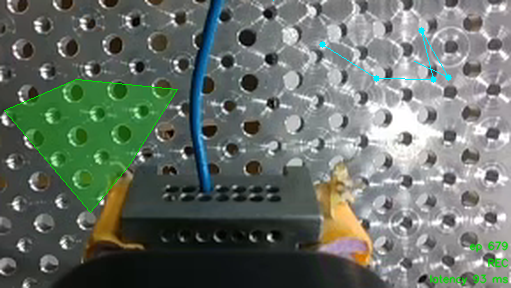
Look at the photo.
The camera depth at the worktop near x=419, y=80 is 0.256 meters.
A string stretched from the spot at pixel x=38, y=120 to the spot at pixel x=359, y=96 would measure 0.153 meters.
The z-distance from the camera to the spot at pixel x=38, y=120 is 0.242 meters.
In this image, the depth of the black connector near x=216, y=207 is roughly 0.112 meters.
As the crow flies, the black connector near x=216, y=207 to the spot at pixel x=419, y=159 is 0.171 meters.
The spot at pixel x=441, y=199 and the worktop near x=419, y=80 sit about 0.058 meters from each other.
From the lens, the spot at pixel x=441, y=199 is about 0.262 meters away.
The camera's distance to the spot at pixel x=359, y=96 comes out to 0.260 meters.
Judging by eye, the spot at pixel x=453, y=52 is 0.256 meters from the camera.
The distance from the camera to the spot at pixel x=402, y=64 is 0.255 meters.
